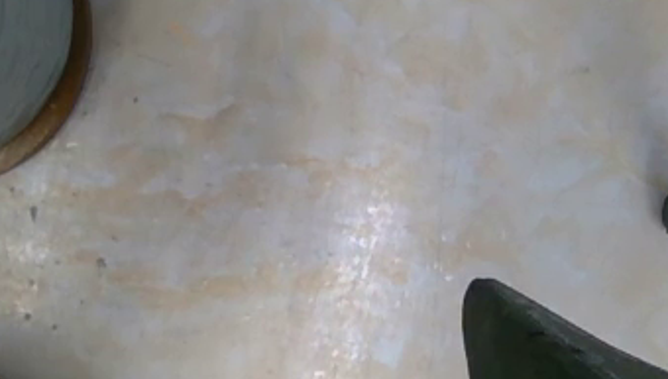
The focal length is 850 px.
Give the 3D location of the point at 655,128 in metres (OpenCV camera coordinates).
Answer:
(0.112, -0.022, 0.313)

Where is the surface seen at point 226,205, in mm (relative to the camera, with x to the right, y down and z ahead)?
(-38, 5, 297)

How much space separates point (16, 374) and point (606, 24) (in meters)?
0.242

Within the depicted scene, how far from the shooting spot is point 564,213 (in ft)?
1.022

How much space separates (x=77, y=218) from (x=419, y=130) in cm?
12.4

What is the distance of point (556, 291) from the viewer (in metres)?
0.314

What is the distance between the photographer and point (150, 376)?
29.9 centimetres

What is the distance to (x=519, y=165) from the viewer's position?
30.8 cm

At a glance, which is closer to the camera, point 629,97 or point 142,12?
point 142,12

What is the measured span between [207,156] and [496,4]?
0.113 metres

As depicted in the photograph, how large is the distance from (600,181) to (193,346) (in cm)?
15.6

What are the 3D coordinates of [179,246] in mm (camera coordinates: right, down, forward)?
(-55, 20, 296)

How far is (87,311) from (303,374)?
0.080 meters

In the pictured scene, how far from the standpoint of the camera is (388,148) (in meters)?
0.302

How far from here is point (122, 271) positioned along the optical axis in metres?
0.294

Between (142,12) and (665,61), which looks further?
(665,61)

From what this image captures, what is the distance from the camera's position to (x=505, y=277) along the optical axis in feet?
1.021

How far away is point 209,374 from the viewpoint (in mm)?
301

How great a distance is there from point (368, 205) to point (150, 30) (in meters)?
0.097

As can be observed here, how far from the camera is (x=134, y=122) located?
0.290 meters

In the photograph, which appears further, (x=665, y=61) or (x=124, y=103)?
(x=665, y=61)
